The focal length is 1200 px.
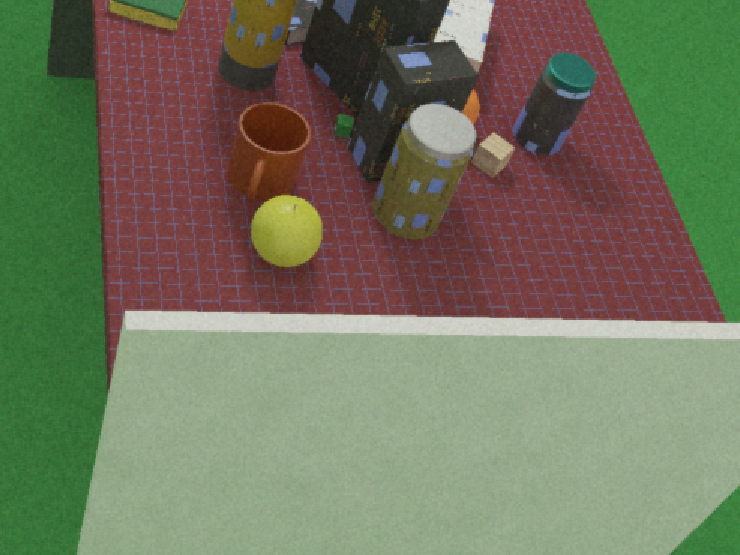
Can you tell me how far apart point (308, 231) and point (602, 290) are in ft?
1.28

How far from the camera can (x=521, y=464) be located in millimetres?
1343

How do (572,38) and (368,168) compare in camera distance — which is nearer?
(368,168)

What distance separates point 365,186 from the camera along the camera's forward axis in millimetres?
1472

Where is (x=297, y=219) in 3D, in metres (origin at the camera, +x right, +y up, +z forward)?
(-0.079, 0.063, 1.310)

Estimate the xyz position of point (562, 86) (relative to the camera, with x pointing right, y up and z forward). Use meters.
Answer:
(0.240, 0.240, 1.502)

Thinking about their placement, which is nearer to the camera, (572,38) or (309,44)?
(309,44)

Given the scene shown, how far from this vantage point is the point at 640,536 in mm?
1563

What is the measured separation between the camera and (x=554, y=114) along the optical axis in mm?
1533

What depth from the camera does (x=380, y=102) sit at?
141.0 centimetres

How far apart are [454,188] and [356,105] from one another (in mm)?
225

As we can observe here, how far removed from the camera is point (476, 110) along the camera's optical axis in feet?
5.03

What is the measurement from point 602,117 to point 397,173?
0.44 m

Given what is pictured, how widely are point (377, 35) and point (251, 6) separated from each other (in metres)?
0.16

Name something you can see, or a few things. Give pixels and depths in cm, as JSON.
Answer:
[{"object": "jar", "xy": [424, 171], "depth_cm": 134.4}, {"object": "sponge", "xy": [147, 0], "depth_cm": 154.0}]

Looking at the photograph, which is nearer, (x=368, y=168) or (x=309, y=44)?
(x=368, y=168)

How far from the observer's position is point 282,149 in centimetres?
144.8

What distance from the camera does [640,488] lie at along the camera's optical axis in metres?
1.45
